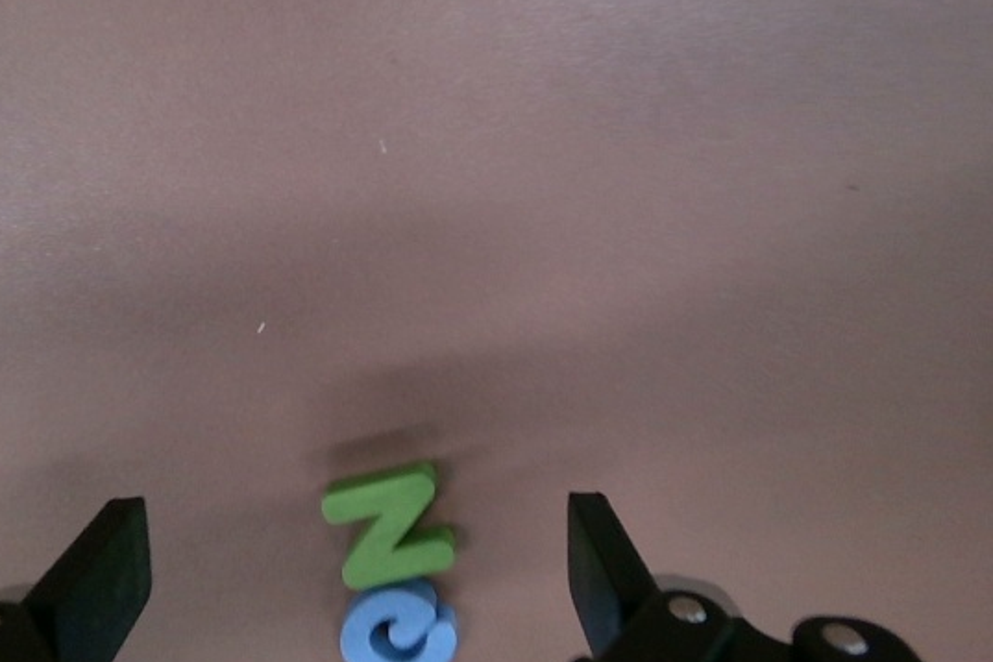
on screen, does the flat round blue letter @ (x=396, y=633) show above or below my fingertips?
The flat round blue letter @ (x=396, y=633) appears below the fingertips in the image.
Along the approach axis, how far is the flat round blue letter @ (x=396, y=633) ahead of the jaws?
33 millimeters in the pointing direction.
